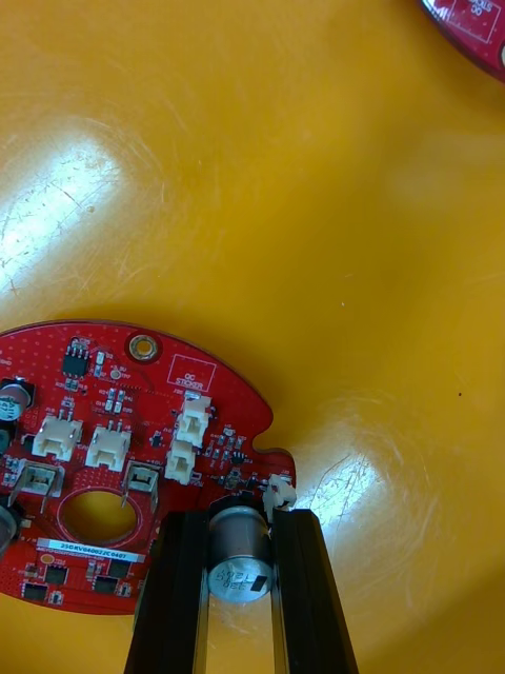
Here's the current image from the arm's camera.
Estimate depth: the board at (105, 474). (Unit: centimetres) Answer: 10.2
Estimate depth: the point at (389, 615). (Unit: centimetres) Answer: 13.2
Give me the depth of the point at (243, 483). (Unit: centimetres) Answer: 10.8
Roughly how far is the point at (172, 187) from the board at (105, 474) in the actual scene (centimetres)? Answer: 7.1
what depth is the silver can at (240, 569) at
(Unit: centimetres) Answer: 9.0
